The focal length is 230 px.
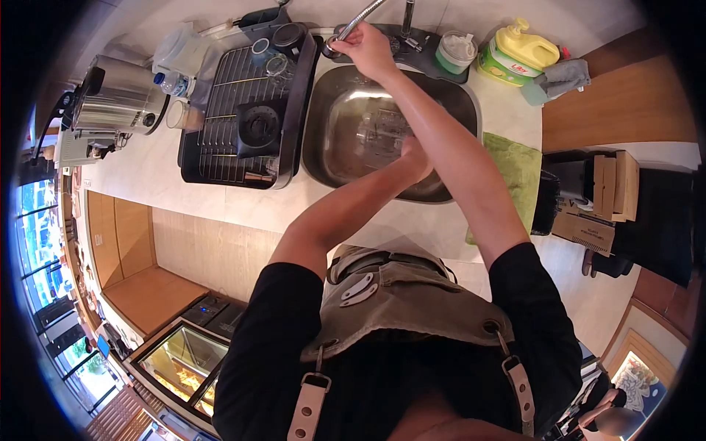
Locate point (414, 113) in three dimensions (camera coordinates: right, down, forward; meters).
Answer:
(0.079, -0.164, 0.308)

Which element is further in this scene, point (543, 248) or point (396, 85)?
point (543, 248)

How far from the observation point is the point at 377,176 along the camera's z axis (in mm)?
381

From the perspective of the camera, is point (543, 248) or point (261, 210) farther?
point (543, 248)

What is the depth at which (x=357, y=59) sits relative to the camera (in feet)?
1.01

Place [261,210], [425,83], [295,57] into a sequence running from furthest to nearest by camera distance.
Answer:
[425,83] > [261,210] > [295,57]

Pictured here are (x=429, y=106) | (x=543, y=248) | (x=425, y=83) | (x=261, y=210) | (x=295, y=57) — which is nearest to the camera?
(x=429, y=106)

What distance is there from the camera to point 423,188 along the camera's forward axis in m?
0.75

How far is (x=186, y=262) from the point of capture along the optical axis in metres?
1.66

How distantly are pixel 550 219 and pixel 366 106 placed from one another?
46.29 inches

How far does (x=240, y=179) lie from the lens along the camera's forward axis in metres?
0.51

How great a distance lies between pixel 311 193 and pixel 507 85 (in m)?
0.63

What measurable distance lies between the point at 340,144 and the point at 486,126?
0.48m

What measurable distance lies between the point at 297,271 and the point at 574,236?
1.80 metres

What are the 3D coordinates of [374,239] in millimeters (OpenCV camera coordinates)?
(29, 43, 552)

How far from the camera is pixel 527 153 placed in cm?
48.5

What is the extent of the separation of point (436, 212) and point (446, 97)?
1.314ft

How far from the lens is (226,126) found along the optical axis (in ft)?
1.57

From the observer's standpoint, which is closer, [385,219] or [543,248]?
[385,219]

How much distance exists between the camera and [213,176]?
0.52 m

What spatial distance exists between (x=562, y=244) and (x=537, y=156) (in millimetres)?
1607

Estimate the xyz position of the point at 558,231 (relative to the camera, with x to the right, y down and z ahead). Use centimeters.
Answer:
(150.8, 7.3, 124.1)

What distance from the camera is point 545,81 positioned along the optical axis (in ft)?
1.09
